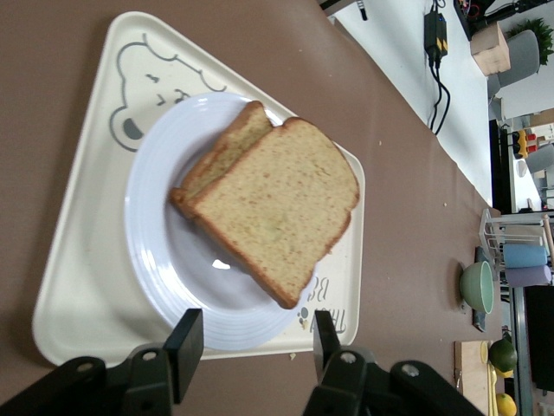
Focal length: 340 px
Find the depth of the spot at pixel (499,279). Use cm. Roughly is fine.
116 centimetres.

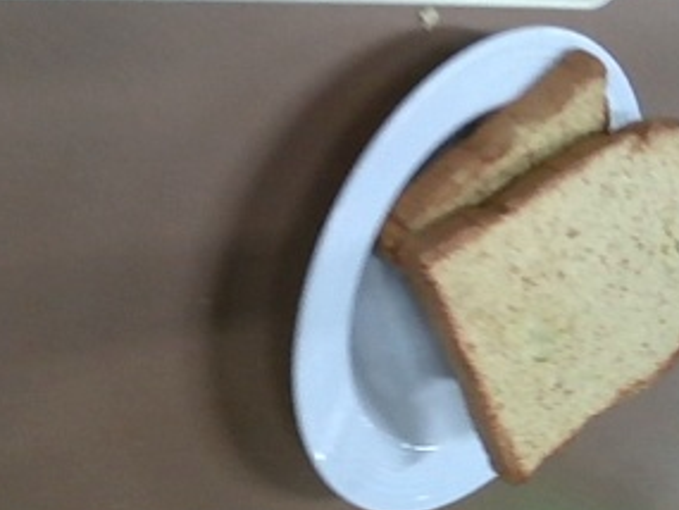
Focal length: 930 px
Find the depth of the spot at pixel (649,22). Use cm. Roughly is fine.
47 centimetres.

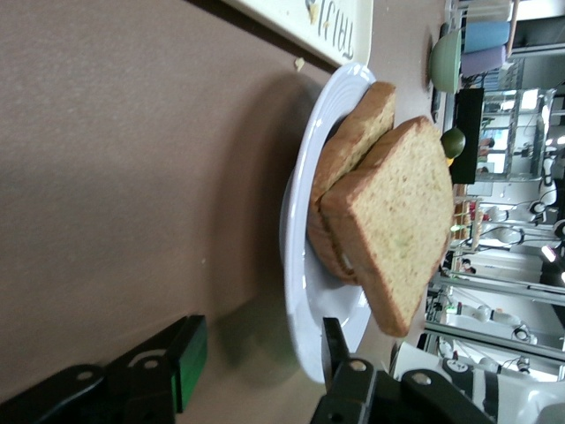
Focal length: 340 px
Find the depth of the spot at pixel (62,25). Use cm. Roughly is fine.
9 centimetres.

